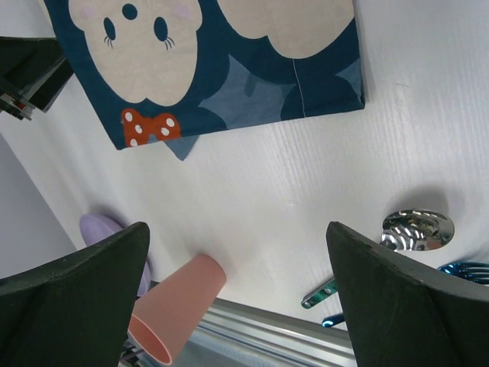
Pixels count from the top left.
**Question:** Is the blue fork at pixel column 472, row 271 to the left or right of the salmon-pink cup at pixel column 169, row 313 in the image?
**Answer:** right

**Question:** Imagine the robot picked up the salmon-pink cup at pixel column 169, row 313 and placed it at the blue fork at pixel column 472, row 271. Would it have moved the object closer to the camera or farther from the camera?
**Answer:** closer

